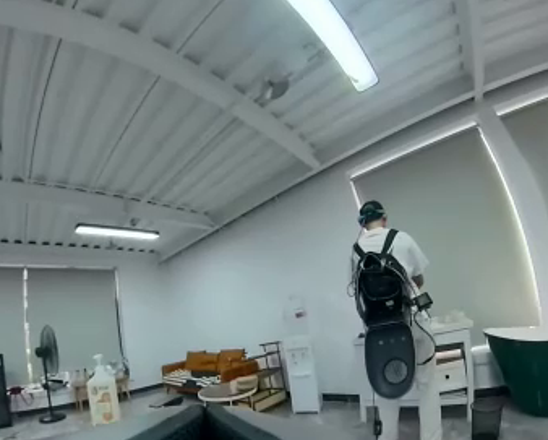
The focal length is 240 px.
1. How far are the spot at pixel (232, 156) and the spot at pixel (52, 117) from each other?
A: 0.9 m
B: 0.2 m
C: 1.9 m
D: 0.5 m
C
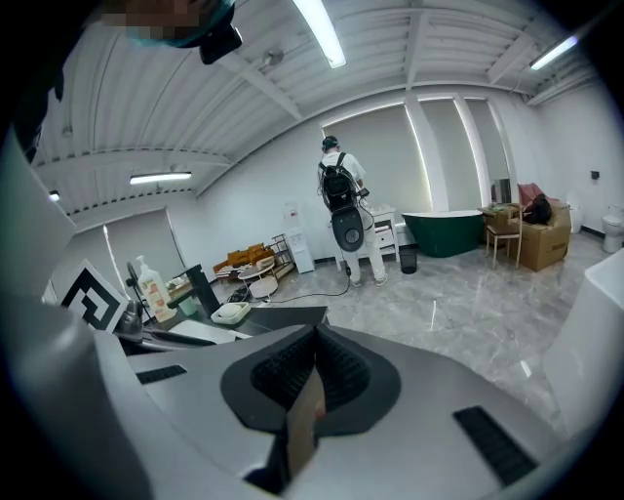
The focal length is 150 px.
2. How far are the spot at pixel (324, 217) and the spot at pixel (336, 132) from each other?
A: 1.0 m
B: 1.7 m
B
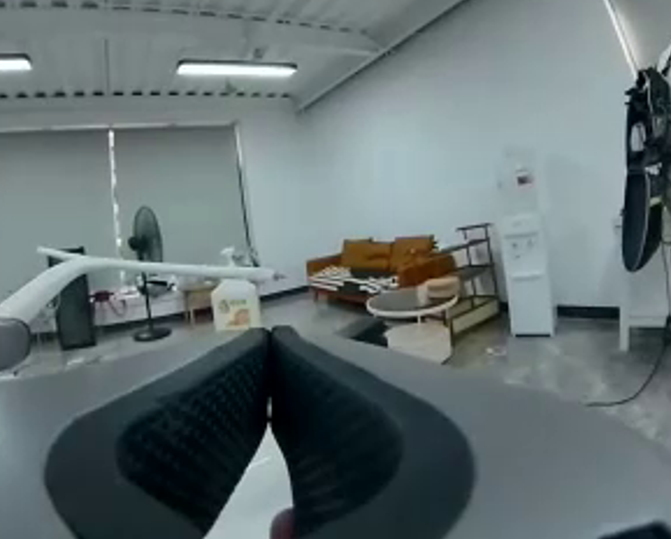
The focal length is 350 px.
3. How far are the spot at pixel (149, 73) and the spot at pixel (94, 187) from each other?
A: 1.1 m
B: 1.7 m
B
